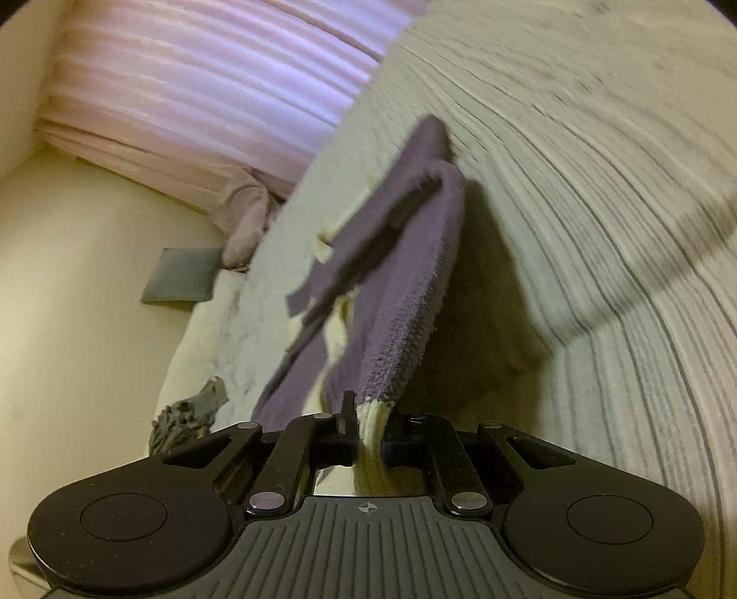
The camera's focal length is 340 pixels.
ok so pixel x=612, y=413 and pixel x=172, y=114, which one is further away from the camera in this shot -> pixel x=172, y=114
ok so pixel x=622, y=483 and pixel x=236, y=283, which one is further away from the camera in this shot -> pixel x=236, y=283
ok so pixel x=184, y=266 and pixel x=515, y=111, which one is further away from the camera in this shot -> pixel x=184, y=266
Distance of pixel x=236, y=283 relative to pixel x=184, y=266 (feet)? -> Looks like 1.0 feet.
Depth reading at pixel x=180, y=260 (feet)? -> Approximately 5.4 feet.
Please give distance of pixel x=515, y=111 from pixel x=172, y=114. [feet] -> They're about 6.6 feet apart.
